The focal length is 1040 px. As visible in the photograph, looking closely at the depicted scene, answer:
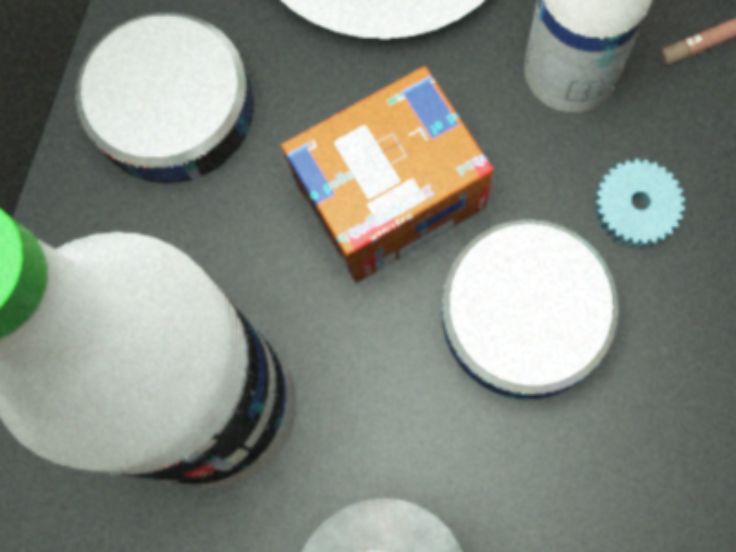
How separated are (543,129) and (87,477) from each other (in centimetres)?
28.8

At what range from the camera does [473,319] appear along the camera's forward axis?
0.494m

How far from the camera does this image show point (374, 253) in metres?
0.500

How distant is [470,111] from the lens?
1.819ft

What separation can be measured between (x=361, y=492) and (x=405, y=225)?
0.132 metres

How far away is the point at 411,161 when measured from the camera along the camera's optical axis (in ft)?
1.585

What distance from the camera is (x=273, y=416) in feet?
1.502

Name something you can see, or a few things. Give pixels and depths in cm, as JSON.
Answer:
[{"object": "can", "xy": [166, 98], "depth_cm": 52.8}]

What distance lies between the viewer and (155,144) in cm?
52.3

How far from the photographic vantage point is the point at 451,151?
483 millimetres

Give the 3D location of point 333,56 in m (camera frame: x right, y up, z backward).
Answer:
(-0.019, 0.121, -0.566)

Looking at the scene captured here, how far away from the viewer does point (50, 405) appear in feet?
1.005

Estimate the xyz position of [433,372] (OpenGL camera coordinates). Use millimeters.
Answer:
(33, -48, -525)
